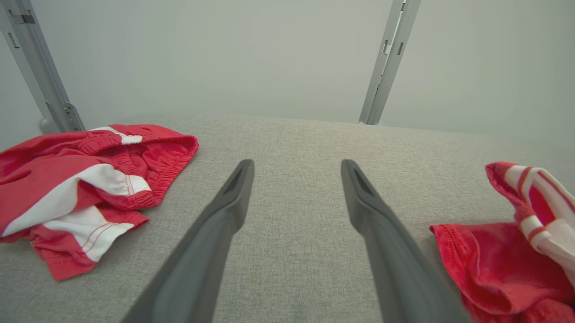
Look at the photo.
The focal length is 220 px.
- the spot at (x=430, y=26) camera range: 59 centimeters
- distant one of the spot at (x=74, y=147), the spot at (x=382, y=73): the spot at (x=382, y=73)
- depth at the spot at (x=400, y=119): 75 centimeters
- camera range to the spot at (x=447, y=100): 71 centimeters
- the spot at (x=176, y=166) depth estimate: 27 centimeters
